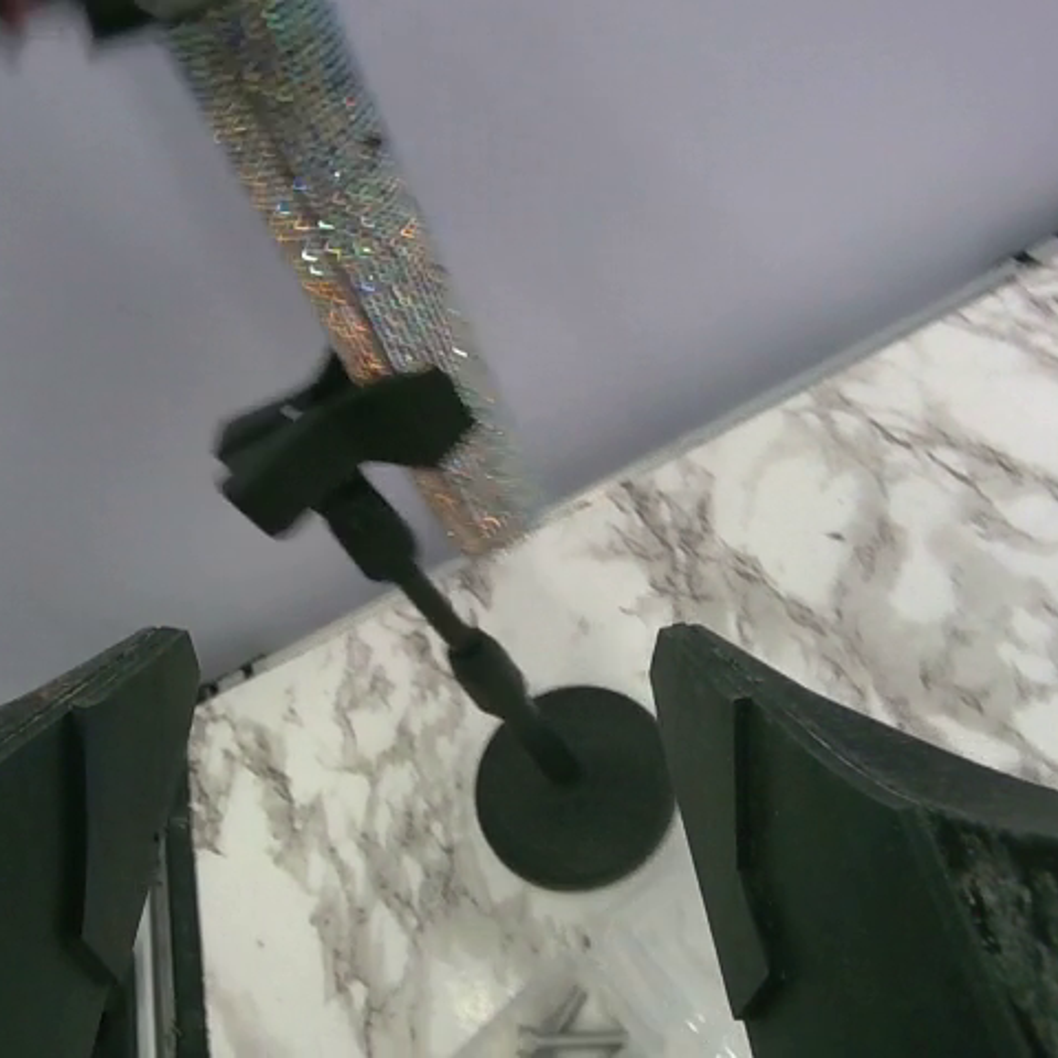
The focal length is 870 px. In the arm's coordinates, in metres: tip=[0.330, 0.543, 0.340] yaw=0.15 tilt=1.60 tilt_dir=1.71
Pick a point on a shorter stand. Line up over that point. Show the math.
Shorter stand: at (571, 776)
Going straight down, the gripper lands at: (709, 1038)
Gap right in the picture: about -0.045 m
Gap up in the picture: about 0.122 m
Picture right, in the arm's axes = (cos(yaw), sin(yaw)) = (cos(0.15), sin(0.15)) = (0.989, 0.149)
Picture up, in the arm's axes = (-sin(yaw), cos(yaw)) = (-0.149, 0.989)
Move = gap right * picture right + gap up * picture up = -0.045 * (0.989, 0.149) + 0.122 * (-0.149, 0.989) = (-0.063, 0.114) m
Target = tip + move = (0.330, 0.543) + (-0.063, 0.114) = (0.267, 0.657) m
Distance to move = sqrt((-0.063)^2 + 0.114^2) = 0.130 m
Lined up before moving (within 0.02 m)? 0.130 >= 0.02, so no
